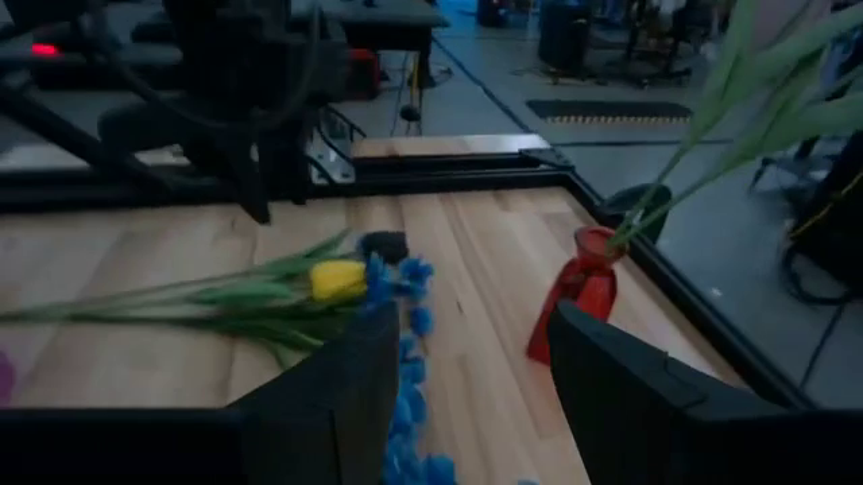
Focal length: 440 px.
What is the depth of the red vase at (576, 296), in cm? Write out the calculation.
Physical span ≈ 4.3 cm
Edges: (553, 286), (609, 311)
Span in pixels = √((609 - 553)² + (311 - 286)²) = 61 px
Depth = focal length · physical span / span in pixels = 440 · 4.3 / 61 = 31.0 cm
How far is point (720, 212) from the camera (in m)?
2.239
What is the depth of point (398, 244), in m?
0.415
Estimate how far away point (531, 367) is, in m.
0.339
